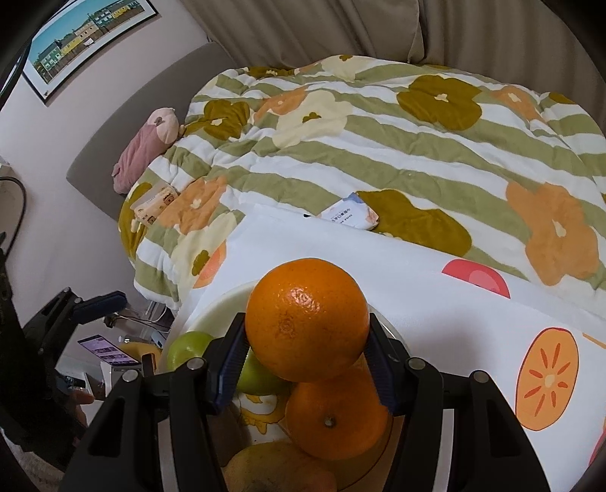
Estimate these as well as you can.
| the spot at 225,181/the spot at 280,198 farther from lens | spot at 225,181 |
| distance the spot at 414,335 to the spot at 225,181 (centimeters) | 65 |
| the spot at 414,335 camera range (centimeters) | 15 |
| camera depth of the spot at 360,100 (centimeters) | 56 |
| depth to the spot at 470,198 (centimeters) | 34 |
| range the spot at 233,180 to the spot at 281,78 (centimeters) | 66 |
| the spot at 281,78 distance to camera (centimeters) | 85 |
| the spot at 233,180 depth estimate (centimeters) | 63 |
